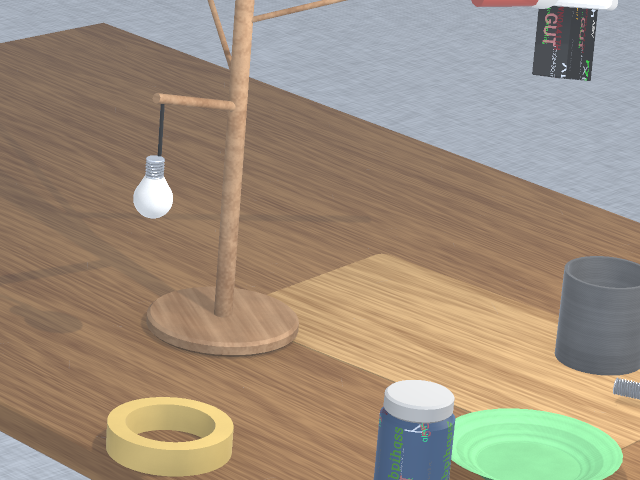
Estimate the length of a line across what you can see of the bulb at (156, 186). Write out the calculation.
True size ≈ 5.0 cm
Edges: (147, 216), (164, 163)
Size in pixels = √((164 - 147)² + (216 - 163)²) = 56 px
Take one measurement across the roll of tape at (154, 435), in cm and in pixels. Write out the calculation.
True size ≈ 10.4 cm
Edges: (107, 432), (232, 440)
Size in pixels = √((232 - 107)² + (440 - 432)²) = 125 px
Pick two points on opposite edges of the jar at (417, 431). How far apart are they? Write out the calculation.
True size ≈ 6.0 cm
Edges: (378, 428), (453, 434)
Size in pixels = √((453 - 378)² + (434 - 428)²) = 75 px
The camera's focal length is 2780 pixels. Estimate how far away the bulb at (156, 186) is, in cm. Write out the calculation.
Depth = focal length × true size / size in pixels = 2780 × 5.0 / 56 = 248.2 cm
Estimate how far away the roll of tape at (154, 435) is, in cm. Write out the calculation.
Depth = focal length × true size / size in pixels = 2780 × 10.4 / 125 = 231.3 cm
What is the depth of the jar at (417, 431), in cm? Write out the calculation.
Depth = focal length × true size / size in pixels = 2780 × 6.0 / 75 = 222.4 cm
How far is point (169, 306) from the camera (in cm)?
260.3
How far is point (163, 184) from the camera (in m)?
2.46
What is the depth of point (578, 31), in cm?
310.5
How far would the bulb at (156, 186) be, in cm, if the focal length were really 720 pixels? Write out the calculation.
Depth = focal length × true size / size in pixels = 720 × 5.0 / 56 = 64.3 cm
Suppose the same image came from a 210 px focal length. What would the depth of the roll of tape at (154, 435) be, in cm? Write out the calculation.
Depth = focal length × true size / size in pixels = 210 × 10.4 / 125 = 17.5 cm
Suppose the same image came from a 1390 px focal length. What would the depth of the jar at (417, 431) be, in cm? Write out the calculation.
Depth = focal length × true size / size in pixels = 1390 × 6.0 / 75 = 111.2 cm
